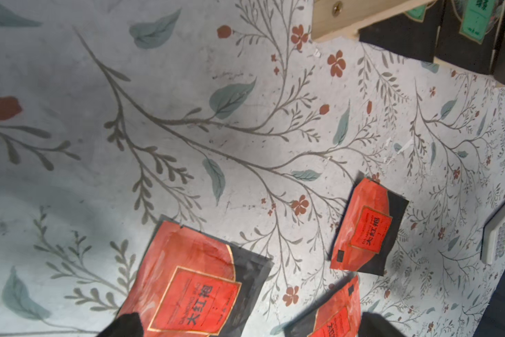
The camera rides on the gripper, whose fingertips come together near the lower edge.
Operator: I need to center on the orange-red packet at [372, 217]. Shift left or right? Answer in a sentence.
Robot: With respect to the fingers, the orange-red packet at [372, 217] is located on the right.
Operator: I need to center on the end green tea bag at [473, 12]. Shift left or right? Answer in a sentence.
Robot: With respect to the fingers, the end green tea bag at [473, 12] is located on the right.
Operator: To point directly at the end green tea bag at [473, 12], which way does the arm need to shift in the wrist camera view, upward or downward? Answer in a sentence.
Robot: Going by the hand-eye camera, the hand must shift toward the end green tea bag at [473, 12] up.
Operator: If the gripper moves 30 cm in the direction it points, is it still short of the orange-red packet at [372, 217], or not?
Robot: no
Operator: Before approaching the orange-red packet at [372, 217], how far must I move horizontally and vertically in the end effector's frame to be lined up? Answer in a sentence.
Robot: The alignment correction needed for the orange-red packet at [372, 217] in the end effector's frame is 11.7 cm to the right and 2.8 cm down.
